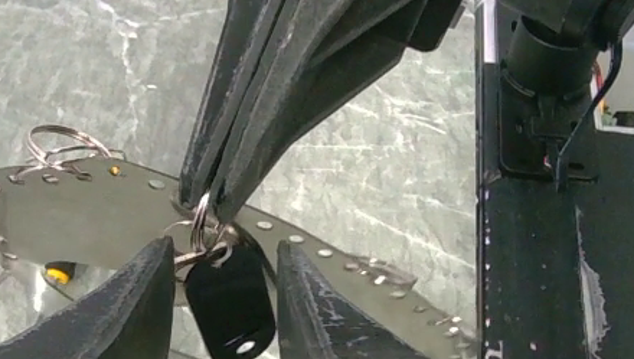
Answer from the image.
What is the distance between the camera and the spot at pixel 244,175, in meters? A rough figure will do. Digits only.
0.13
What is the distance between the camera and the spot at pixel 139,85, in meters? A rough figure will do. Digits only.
0.55
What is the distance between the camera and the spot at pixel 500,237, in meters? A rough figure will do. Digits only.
0.45
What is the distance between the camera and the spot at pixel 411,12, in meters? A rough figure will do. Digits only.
0.17
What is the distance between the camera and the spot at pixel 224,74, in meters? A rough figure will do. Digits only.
0.13
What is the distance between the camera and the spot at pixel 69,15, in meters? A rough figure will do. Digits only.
0.61
